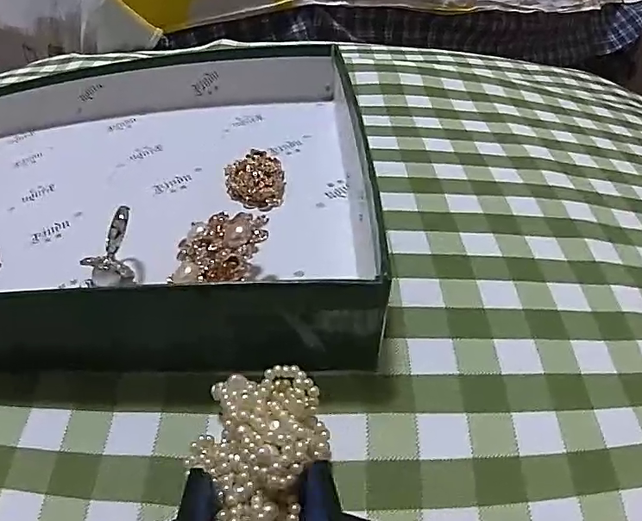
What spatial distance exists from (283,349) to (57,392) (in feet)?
0.238

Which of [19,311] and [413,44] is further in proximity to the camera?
[413,44]

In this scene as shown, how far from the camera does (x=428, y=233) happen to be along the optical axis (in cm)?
20.8

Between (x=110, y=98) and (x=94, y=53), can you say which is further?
(x=94, y=53)

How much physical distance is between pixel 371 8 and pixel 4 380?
68.1 cm

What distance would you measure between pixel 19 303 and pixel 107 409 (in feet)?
0.134

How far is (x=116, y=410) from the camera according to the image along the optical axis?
0.141m

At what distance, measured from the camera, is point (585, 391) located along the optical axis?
14.8 cm

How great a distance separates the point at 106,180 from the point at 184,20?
1.227ft

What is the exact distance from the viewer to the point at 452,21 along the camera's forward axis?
779 mm

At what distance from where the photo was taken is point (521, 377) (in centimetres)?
15.2

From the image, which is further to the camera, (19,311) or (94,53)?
(94,53)

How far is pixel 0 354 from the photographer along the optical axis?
145 mm

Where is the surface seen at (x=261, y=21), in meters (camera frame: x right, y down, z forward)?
(-0.063, -0.290, 0.586)

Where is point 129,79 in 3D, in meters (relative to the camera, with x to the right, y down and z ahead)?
(-0.113, -0.115, 0.297)

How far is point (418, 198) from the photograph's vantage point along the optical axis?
22.8 centimetres

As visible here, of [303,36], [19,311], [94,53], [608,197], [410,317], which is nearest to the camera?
[19,311]

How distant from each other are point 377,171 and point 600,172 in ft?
0.427

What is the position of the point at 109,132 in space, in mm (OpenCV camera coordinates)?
(-122, -80, 289)

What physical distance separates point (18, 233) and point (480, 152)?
230mm

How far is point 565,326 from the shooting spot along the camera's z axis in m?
0.170

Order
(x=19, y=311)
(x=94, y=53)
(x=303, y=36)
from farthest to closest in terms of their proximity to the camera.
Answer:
(x=303, y=36) → (x=94, y=53) → (x=19, y=311)

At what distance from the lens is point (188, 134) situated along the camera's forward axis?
0.913 feet
